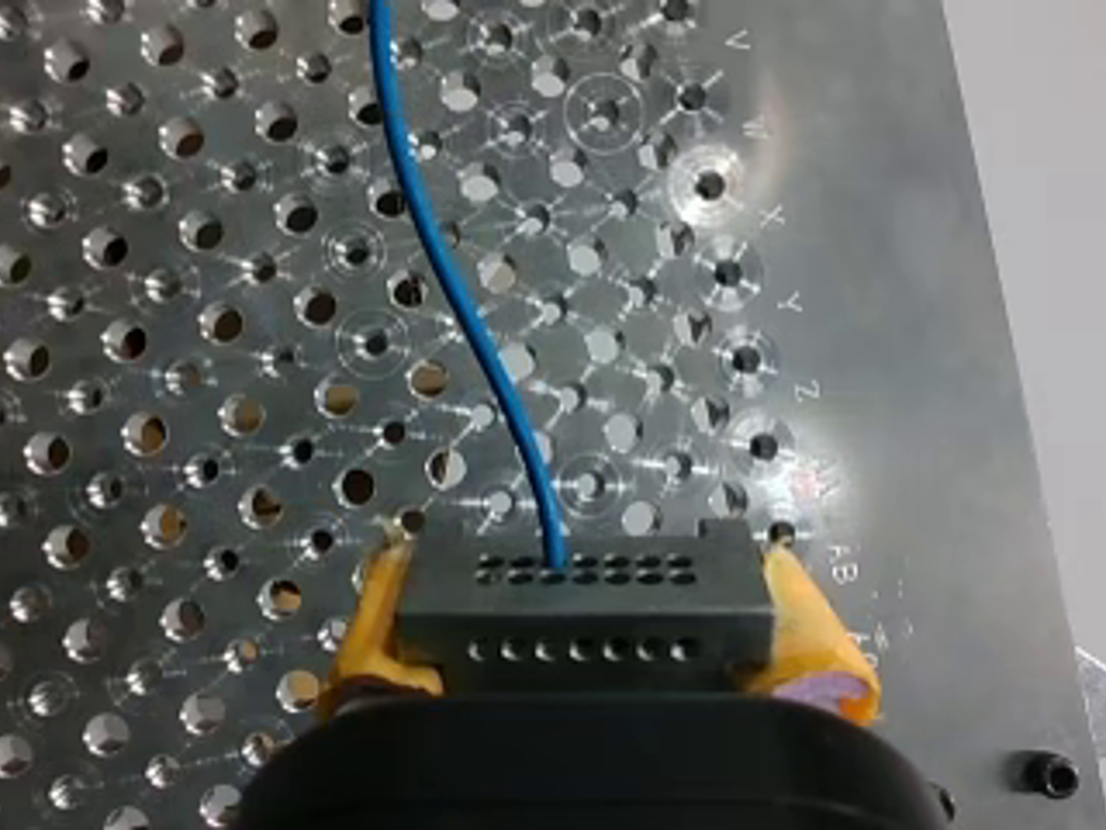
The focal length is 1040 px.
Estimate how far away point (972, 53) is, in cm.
24.4
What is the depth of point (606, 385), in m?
0.230
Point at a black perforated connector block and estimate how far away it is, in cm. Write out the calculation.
Position in the image: (641, 620)
Edges: (402, 606), (769, 606)
Apparent span = 769 - 402 = 367 px
Real span ≈ 3.6 cm
Distance = focal length * real span / apparent span = 1040 * 3.6 / 367 = 10.2 cm
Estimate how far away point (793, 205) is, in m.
0.234
